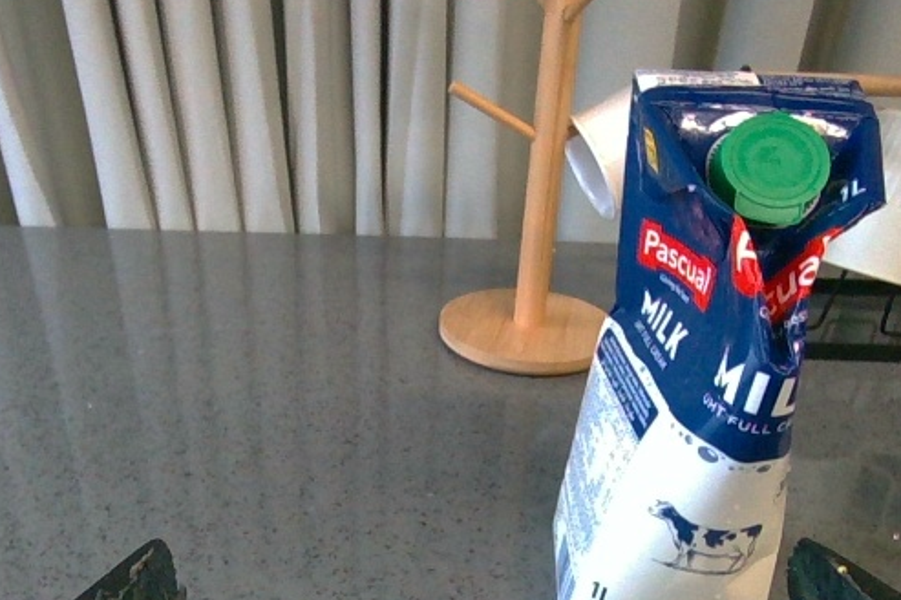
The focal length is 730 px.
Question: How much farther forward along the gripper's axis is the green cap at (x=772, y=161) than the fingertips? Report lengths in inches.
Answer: Estimated 5.0 in.

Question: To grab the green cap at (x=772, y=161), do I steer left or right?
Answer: Right, no doubt.

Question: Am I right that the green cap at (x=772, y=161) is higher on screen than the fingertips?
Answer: Yes.

